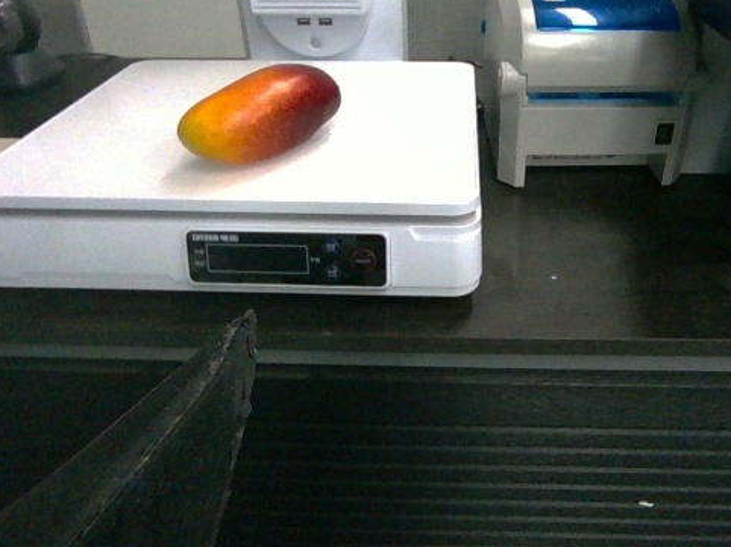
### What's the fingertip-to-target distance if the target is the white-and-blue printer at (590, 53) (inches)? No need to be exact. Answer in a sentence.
Measured at the fingertips, my distance to the white-and-blue printer at (590, 53) is 18 inches.

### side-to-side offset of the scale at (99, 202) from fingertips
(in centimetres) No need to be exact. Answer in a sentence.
Lining my fingers up with the scale at (99, 202) takes a sideways move of 23 centimetres to the left.

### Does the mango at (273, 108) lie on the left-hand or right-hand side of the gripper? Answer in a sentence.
Relative to my fingers, the mango at (273, 108) is on my left.

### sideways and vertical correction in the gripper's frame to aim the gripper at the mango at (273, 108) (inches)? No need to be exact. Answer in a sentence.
Aligning the claw with the mango at (273, 108) in the end effector's frame takes 5 inches to the left and 3 inches down.

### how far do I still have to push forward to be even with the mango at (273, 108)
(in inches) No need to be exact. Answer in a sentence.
The along-axis distance from the fingertips to the mango at (273, 108) works out to 12 inches.

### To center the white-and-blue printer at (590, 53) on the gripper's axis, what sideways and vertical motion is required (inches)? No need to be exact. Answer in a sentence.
The sideways and vertical offset from the gripper's axis to the white-and-blue printer at (590, 53) is 4 inches to the right and 3 inches down.

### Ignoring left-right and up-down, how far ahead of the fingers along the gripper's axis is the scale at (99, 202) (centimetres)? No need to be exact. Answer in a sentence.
The remaining forward travel before the fingers are even with the scale at (99, 202) is 25 centimetres.

